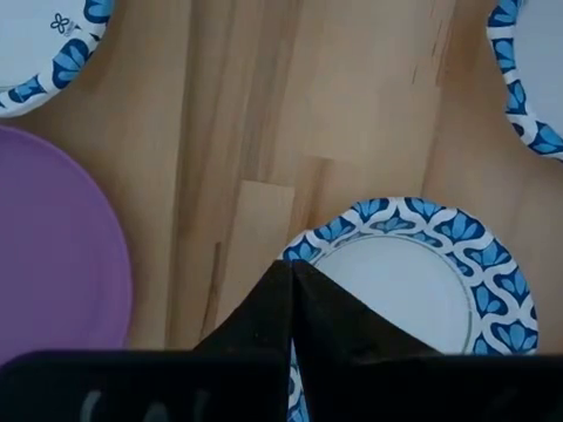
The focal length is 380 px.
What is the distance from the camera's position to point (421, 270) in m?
0.287

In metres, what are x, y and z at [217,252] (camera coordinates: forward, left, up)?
(0.294, 0.050, -0.033)

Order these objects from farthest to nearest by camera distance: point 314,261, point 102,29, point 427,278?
1. point 427,278
2. point 314,261
3. point 102,29

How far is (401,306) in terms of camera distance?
29.0 cm

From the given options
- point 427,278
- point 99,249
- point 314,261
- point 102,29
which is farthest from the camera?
point 427,278

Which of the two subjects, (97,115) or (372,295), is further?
(372,295)

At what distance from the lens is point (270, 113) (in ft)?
0.949

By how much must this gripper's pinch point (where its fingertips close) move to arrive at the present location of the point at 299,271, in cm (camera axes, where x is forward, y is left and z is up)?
(-1.3, 0.0, 0.5)

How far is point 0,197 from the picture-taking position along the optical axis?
0.773 ft

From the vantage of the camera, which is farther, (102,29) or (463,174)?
(463,174)

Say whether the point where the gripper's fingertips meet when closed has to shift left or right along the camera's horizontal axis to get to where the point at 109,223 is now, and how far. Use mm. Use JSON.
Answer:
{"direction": "left", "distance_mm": 112}

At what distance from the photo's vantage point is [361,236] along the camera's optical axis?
27.2 centimetres

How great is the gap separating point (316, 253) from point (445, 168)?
121mm

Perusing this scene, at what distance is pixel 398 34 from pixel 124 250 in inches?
9.73

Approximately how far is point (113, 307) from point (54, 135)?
0.121m

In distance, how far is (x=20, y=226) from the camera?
23.8 cm

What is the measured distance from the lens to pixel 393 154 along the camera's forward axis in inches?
11.40

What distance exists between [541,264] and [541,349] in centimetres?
6.5

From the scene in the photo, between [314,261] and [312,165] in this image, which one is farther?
[312,165]

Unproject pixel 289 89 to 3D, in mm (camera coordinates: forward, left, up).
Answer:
(289, -5, 92)

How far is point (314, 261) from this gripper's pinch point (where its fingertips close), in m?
0.156

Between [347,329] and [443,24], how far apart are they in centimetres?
29.1

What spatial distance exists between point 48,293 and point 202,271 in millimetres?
106

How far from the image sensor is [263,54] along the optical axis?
0.288 m

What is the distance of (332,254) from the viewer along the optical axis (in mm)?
282

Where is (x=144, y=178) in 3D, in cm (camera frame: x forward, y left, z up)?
(24.5, 9.0, 2.1)

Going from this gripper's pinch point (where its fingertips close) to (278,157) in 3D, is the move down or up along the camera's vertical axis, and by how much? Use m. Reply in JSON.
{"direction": "up", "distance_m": 0.061}
